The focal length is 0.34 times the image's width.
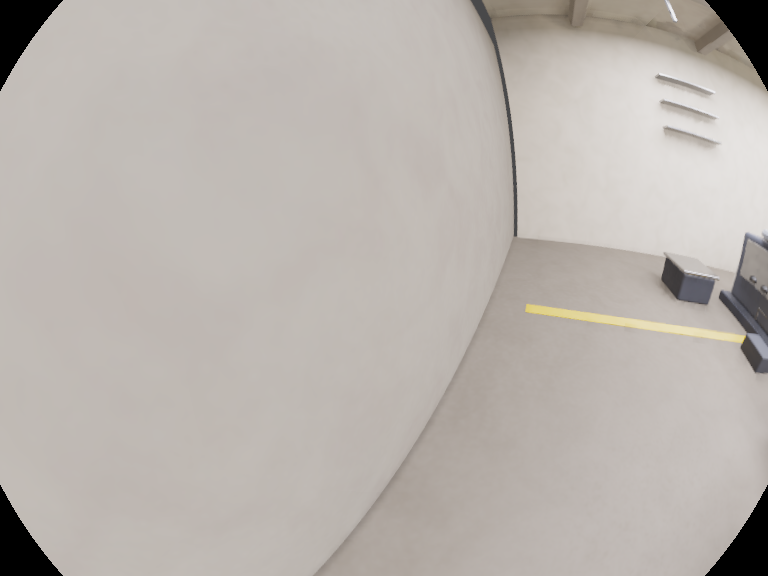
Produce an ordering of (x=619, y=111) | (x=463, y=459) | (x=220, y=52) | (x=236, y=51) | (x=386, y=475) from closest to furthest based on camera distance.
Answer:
(x=220, y=52) → (x=236, y=51) → (x=386, y=475) → (x=463, y=459) → (x=619, y=111)

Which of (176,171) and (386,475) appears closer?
(176,171)

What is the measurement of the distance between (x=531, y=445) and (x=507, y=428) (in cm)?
17.3

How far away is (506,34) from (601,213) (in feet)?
11.355

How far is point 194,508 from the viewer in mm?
270

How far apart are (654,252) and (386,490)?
523.9cm

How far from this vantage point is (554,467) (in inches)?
33.54

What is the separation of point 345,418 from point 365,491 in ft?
1.560

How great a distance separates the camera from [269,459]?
0.439 meters

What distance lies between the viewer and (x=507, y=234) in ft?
11.018

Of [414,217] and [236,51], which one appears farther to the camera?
[414,217]

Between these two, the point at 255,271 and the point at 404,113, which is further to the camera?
the point at 404,113

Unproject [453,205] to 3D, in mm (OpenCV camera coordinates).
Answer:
(339, -402, 1193)

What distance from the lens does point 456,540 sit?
67.2 cm

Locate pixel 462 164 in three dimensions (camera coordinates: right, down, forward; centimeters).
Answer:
(43.3, -68.1, 127.9)

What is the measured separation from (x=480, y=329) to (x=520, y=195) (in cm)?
307.9

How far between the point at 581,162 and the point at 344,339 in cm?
458.3

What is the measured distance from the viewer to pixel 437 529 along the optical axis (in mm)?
737

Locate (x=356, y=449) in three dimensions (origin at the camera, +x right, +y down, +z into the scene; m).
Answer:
(-0.089, 0.522, 0.726)

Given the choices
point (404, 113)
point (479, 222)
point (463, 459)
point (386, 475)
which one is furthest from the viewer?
point (479, 222)

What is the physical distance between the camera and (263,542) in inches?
15.56

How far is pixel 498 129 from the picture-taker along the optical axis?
2.461 meters

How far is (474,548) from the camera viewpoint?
2.029 ft
